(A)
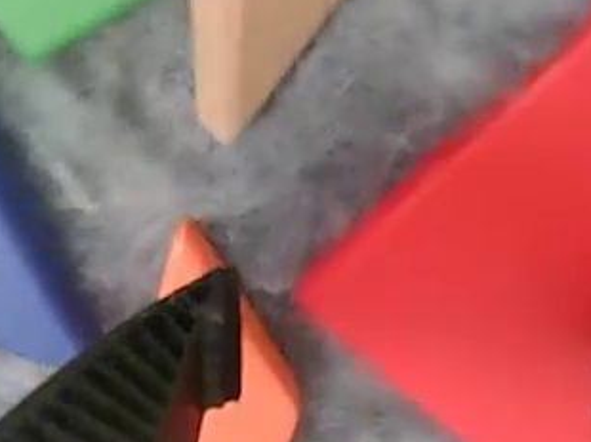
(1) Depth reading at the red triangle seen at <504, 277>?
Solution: 12.9 cm
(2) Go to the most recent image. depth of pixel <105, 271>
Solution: 13.9 cm
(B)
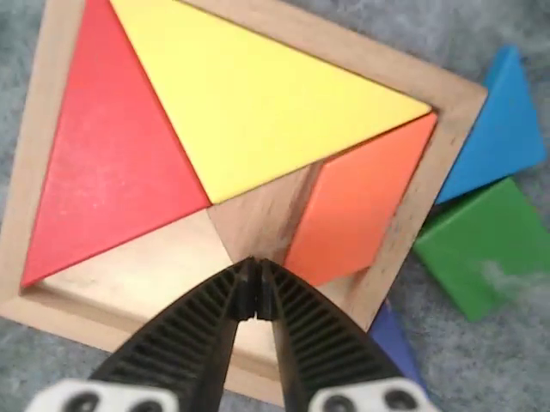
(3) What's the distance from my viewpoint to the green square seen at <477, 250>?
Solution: 12.3 cm
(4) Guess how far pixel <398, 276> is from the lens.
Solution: 13.5 cm
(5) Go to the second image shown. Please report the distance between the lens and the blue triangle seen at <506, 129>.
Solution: 11.2 cm
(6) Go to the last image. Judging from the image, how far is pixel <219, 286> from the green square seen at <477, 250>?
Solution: 8.0 cm
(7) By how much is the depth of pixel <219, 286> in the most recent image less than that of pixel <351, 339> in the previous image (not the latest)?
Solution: 2.2 cm
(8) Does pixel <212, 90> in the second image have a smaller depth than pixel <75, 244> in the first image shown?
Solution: Yes
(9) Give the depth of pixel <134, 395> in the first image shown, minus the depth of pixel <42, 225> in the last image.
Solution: -2.3 cm
